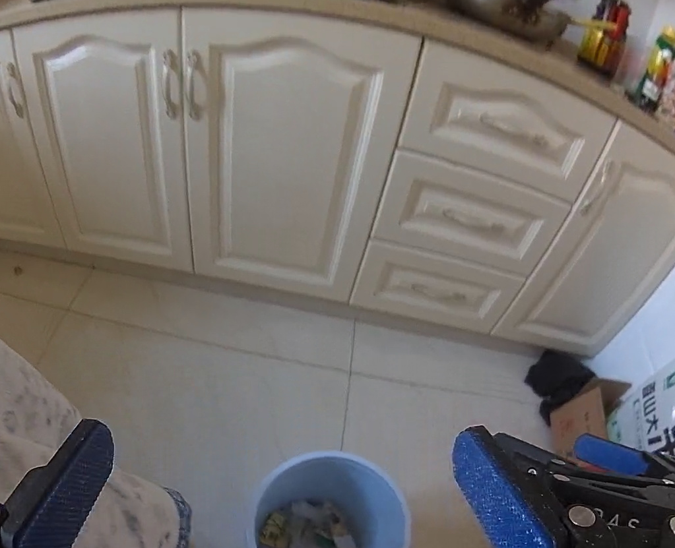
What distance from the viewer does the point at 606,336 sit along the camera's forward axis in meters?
0.928

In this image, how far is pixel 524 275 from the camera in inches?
32.92

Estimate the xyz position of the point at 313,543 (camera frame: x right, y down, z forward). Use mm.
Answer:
(-28, 453, 611)

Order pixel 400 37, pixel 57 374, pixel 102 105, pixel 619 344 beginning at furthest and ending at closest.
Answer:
pixel 619 344 > pixel 57 374 > pixel 102 105 > pixel 400 37

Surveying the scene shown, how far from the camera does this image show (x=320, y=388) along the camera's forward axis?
900 mm

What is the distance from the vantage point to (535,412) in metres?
0.961

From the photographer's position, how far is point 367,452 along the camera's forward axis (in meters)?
0.814

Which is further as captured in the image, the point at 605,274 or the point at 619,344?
the point at 619,344

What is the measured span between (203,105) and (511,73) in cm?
50.3

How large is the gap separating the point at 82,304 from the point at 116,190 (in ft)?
1.100

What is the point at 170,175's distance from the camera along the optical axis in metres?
0.764

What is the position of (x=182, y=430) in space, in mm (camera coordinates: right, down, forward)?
(-306, 313, 766)

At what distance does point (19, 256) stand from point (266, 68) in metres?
0.945

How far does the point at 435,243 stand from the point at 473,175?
166 millimetres

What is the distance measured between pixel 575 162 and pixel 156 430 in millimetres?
941

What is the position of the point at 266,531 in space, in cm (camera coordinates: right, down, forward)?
(-10.9, 43.1, 61.1)

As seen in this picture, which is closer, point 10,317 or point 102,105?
point 102,105

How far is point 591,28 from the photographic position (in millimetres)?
670

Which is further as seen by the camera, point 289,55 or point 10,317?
point 10,317

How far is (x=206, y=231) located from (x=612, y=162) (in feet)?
2.669

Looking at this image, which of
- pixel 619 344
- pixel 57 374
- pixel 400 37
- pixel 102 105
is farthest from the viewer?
pixel 619 344

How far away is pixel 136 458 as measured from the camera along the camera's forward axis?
70.0cm

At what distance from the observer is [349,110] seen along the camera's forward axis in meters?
0.648
